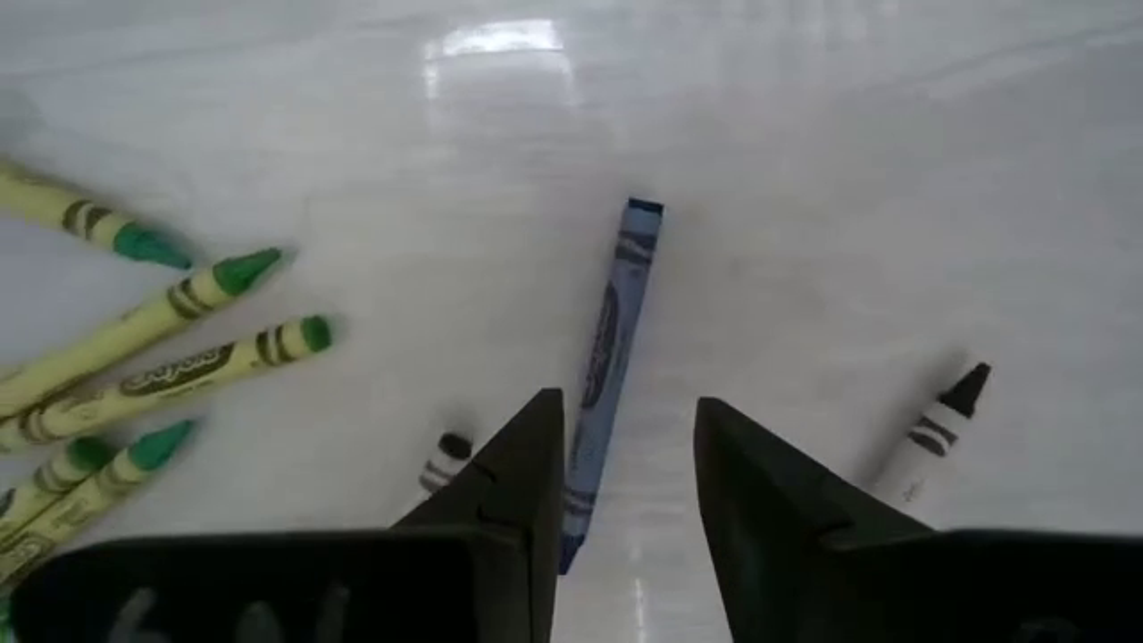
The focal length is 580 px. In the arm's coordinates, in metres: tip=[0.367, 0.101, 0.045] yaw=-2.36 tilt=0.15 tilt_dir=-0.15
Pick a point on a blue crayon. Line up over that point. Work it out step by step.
Blue crayon: pixel (604, 349)
Spot straight below the gripper: (632, 384)
Gap right in the picture: about -0.006 m
Gap up in the picture: about 0.008 m
Picture right, in the arm's axes = (cos(yaw), sin(yaw)) = (cos(-2.36), sin(-2.36)) = (-0.710, -0.704)
Picture up, in the arm's axes = (-sin(yaw), cos(yaw)) = (0.704, -0.710)
Move = gap right * picture right + gap up * picture up = -0.006 * (-0.710, -0.704) + 0.008 * (0.704, -0.710) = (0.010, -0.001) m
Target = tip + move = (0.367, 0.101) + (0.010, -0.001) = (0.377, 0.100) m
Distance to move = sqrt(0.010^2 + (-0.001)^2) = 0.010 m
Already lined up (within 0.02 m)? 0.010 < 0.02, so yes
